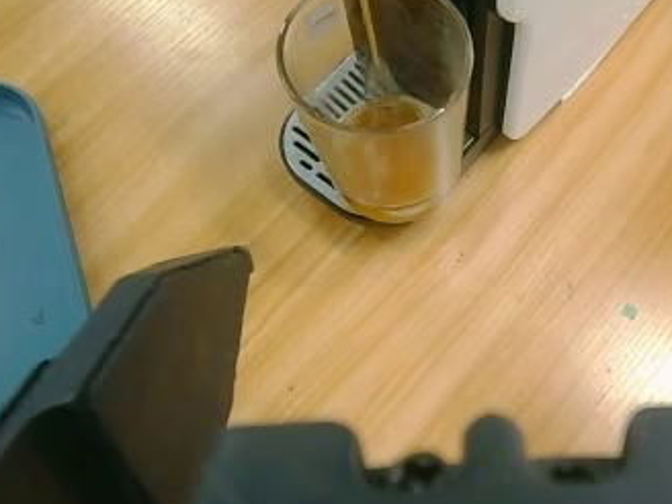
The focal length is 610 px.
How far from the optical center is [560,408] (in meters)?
0.275

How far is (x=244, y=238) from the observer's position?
335 mm

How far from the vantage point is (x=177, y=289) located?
0.104 metres

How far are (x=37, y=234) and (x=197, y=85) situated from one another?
11.5 cm

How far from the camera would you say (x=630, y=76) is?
338mm

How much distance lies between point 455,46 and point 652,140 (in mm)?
150

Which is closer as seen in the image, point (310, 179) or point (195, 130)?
point (310, 179)

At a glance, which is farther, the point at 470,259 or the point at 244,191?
the point at 244,191

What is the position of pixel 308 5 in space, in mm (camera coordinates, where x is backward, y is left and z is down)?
(-249, 9, -94)

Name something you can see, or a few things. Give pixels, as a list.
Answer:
- glass cup (384, 101)

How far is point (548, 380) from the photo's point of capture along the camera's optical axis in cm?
28.1

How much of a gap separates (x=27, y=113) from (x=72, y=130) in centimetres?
2.4

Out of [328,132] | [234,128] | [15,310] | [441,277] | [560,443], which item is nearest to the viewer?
[328,132]

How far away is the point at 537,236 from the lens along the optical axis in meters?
0.310

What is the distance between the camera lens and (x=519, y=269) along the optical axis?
305 mm

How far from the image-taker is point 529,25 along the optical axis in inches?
9.53

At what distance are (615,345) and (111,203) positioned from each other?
0.271 meters

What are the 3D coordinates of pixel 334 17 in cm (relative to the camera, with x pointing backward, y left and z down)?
(-25.9, -0.1, -9.5)
